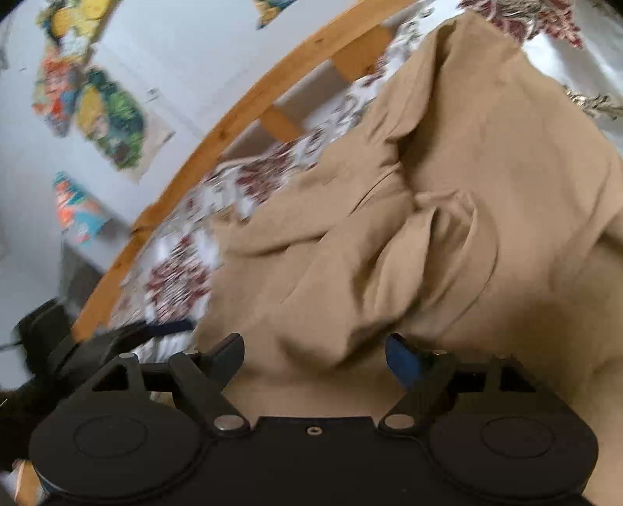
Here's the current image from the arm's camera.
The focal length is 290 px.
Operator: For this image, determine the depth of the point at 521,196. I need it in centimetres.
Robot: That's 16 cm.
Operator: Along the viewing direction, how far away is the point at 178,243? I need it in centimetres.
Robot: Close to 60 cm.
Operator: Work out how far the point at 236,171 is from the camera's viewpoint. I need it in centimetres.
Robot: Around 62 cm.
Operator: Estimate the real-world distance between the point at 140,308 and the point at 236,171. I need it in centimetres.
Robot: The distance is about 37 cm.
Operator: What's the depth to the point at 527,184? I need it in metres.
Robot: The point at 527,184 sits about 0.15 m away.
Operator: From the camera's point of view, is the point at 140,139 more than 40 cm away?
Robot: yes
